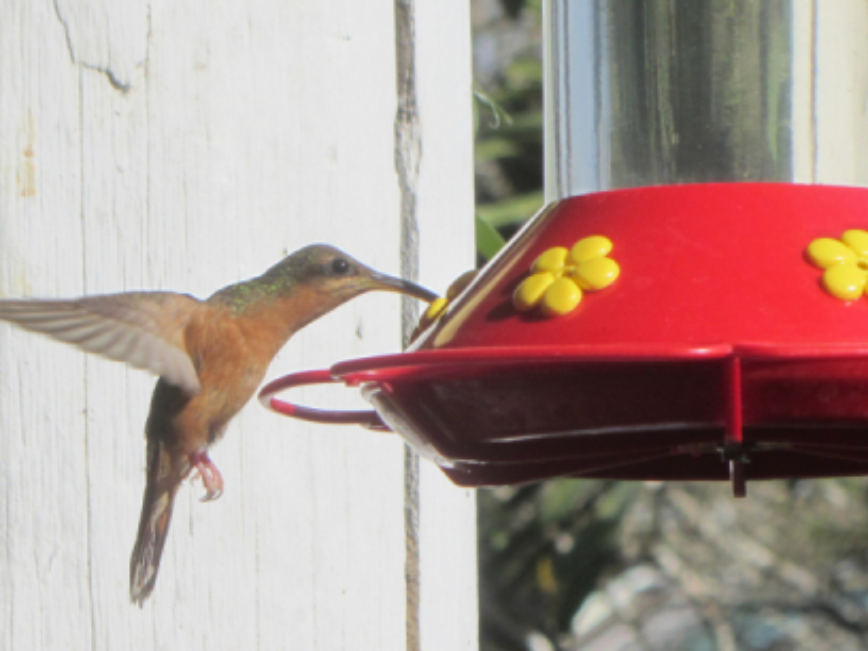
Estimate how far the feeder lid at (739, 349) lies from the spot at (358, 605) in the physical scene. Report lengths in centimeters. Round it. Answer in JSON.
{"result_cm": 17}
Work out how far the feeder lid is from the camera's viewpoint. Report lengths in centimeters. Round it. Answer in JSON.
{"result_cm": 44}
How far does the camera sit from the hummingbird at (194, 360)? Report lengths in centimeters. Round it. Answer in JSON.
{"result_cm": 53}
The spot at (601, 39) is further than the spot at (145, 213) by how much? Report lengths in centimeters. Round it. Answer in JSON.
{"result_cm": 11}
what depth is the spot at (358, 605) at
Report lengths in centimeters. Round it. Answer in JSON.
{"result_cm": 57}
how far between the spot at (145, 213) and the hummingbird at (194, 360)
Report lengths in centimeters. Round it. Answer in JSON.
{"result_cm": 4}
